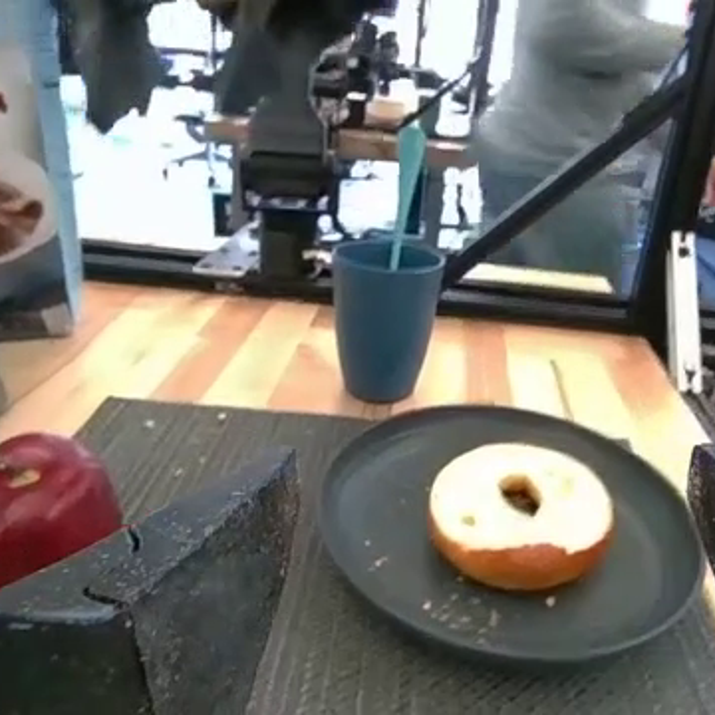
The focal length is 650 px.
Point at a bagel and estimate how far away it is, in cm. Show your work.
Location: (503, 507)
Edge pixels: (429, 517), (612, 517)
Size in the image = 612 − 429 = 183 px
Actual size ≈ 9.3 cm
Depth = focal length × actual size ÷ size in the image = 650 × 9.3 ÷ 183 = 33.0 cm
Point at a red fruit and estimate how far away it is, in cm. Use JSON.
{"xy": [26, 507], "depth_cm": 22.4}
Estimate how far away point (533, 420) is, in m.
0.410
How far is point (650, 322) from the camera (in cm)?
62.8
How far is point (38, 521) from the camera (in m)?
0.223
